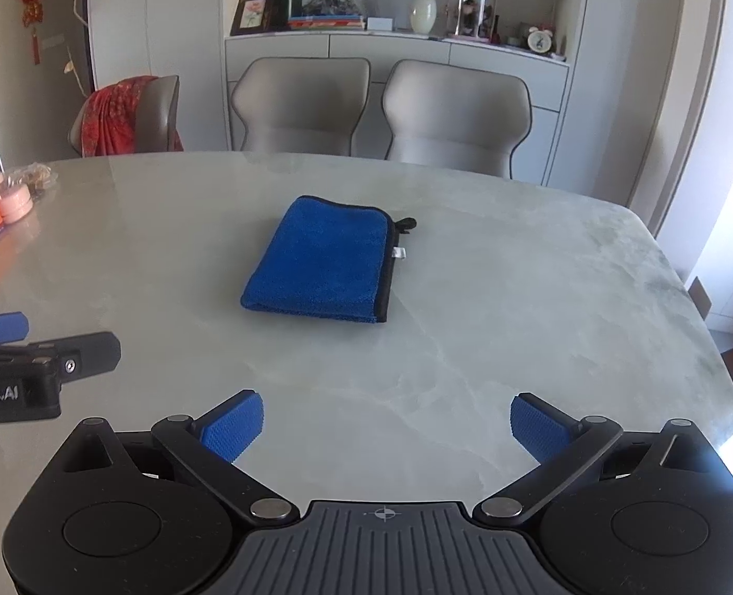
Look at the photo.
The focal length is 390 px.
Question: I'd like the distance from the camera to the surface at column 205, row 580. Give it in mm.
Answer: Depth: 41mm.

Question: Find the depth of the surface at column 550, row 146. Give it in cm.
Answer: Close to 125.1cm.

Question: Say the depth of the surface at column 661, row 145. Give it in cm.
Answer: Looks like 102.9cm.

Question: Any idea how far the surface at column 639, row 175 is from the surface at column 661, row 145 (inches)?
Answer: Just about 7.3in.

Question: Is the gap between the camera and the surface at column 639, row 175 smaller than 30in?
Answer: No

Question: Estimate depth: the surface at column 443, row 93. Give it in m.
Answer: Maybe 1.071m.

